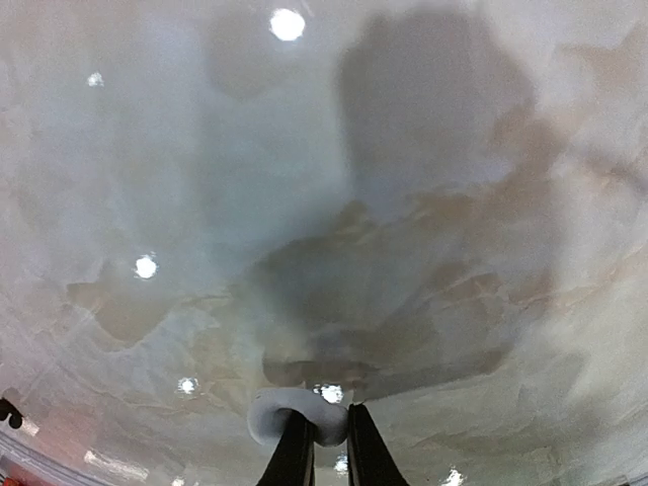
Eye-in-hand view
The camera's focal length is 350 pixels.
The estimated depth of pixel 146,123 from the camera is 7 cm.
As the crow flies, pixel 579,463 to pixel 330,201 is 19 cm.
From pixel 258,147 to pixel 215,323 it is 5 cm.
